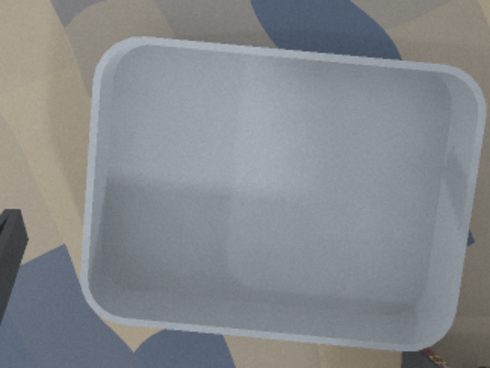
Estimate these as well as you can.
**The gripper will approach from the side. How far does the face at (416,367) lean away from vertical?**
Around 15°

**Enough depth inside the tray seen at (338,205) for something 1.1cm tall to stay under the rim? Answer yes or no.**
Yes

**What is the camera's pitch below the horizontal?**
Around 77°

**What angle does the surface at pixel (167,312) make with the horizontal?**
Around 90°

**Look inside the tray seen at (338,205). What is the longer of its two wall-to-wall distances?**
Around 10.1cm

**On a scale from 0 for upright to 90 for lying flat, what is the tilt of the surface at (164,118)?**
Around 90°

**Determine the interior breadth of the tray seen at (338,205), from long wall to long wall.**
Around 7.7cm

